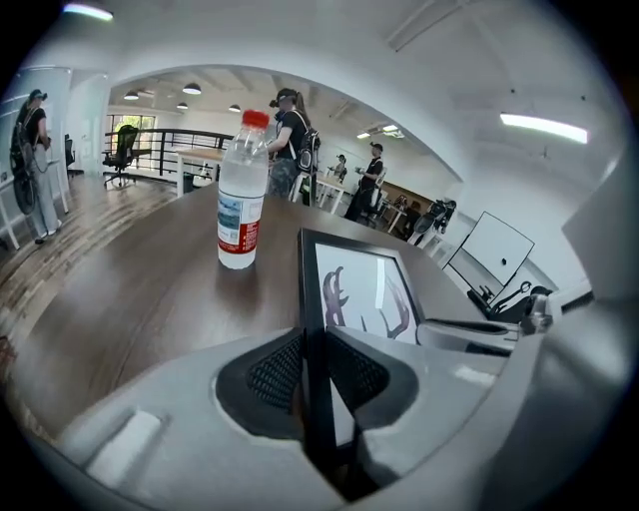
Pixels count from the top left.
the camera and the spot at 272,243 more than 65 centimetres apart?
No
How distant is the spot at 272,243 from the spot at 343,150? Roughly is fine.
547 centimetres
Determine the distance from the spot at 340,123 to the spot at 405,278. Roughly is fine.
571 centimetres
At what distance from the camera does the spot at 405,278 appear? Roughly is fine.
17 centimetres
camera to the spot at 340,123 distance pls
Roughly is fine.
394 centimetres
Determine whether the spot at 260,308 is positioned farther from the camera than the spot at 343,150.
No
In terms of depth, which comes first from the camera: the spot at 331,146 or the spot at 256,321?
The spot at 256,321
